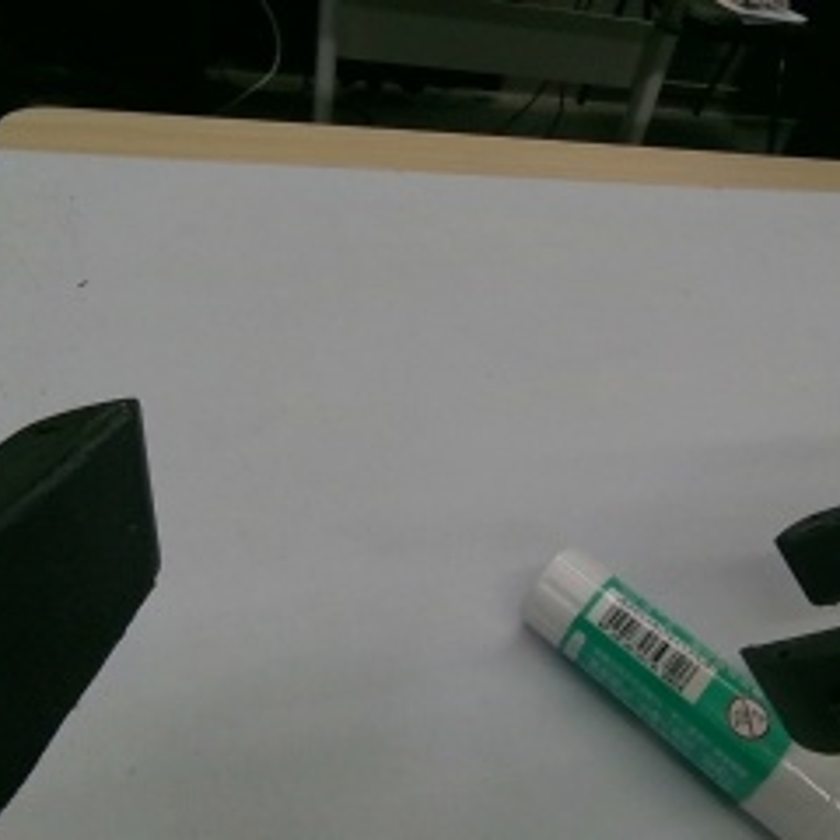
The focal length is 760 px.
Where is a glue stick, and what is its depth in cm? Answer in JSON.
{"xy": [810, 796], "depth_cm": 17.8}
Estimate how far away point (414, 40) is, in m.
1.586
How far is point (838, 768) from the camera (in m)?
0.182
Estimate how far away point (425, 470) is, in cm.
25.5
